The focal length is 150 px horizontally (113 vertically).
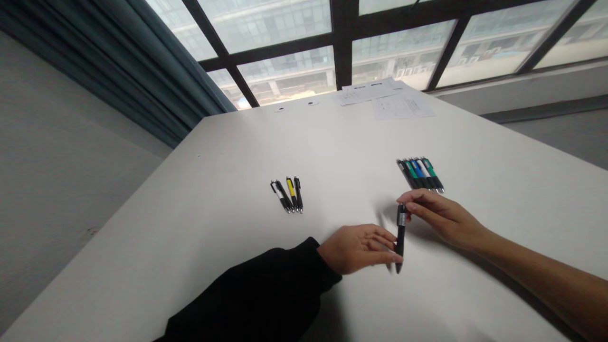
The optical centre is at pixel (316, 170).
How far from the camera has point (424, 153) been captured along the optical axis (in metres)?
0.48

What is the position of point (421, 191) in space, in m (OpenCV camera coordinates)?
(0.170, 0.045, 0.240)

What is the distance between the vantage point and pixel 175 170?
0.53m

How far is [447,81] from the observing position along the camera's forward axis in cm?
150.8

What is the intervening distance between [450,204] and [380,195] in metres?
0.14

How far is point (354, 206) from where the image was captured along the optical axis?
0.34 metres

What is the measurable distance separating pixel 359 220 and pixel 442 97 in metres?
1.75

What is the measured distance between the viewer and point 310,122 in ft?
2.29

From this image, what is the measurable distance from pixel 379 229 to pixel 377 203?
9.6 cm

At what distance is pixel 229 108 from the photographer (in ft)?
3.77

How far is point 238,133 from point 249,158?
0.29 metres

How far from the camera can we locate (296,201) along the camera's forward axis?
1.214ft

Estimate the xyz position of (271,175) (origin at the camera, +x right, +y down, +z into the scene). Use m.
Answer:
(-0.135, 0.019, 0.453)

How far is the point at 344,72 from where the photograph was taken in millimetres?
1151

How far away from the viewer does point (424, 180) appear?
353 mm

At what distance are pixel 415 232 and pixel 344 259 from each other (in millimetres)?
162

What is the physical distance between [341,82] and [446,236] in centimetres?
145.4

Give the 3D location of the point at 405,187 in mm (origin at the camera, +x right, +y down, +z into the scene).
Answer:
(220, 56, 367)
